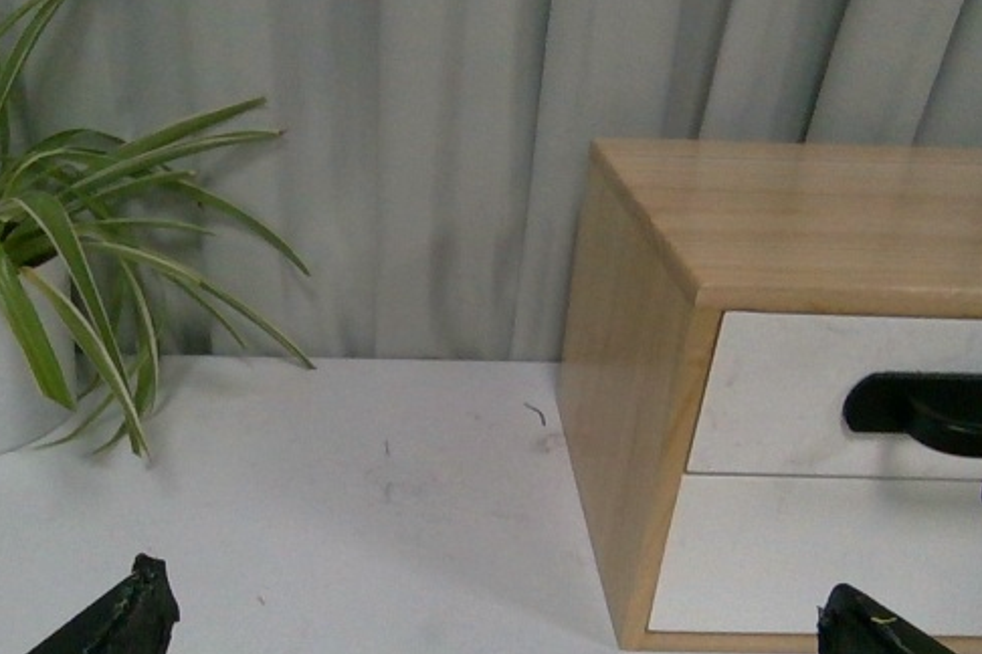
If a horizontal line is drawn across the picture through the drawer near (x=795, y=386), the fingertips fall below it.
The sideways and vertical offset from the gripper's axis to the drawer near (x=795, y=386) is 155mm right and 93mm down.
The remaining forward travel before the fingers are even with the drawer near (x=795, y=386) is 222mm.
